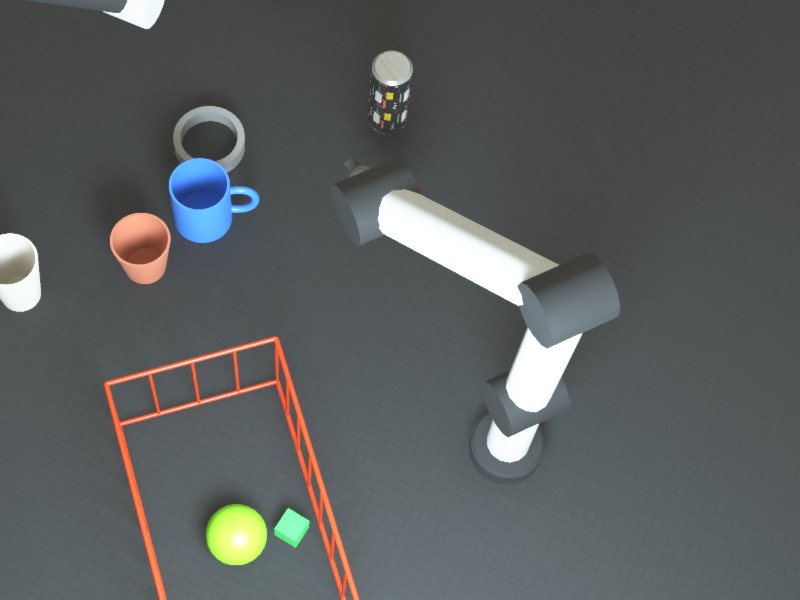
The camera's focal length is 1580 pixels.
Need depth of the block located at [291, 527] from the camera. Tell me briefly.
It's 1.9 metres away.
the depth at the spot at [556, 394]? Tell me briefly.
1.8 metres or so.
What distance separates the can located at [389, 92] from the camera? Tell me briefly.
Somewhere near 2.0 metres.
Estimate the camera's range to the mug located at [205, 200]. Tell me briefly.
That's 2.1 metres.
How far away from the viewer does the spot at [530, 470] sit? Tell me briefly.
Its depth is about 1.9 metres.
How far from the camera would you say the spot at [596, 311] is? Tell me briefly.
That's 1.5 metres.
